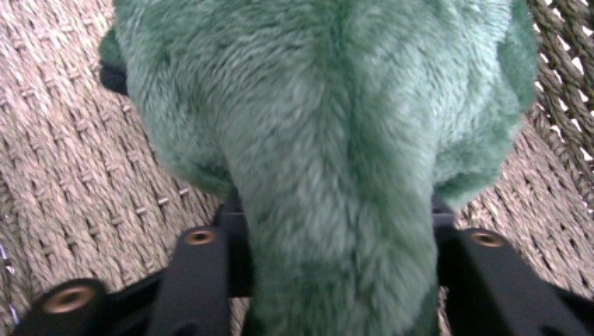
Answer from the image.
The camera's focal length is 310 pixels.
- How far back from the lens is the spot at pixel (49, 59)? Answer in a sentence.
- The image puts the spot at pixel (49, 59) at a depth of 6.0 inches.
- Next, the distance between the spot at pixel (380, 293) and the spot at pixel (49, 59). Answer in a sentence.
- A string stretched from the spot at pixel (380, 293) to the spot at pixel (49, 59) would measure 7.3 inches.
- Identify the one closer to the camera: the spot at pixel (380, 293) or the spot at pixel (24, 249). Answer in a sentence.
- Weighing the spot at pixel (380, 293) against the spot at pixel (24, 249) for camera distance, the nearer is the spot at pixel (380, 293).
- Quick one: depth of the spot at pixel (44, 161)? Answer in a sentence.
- The distance from the camera to the spot at pixel (44, 161) comes out to 5.7 inches.
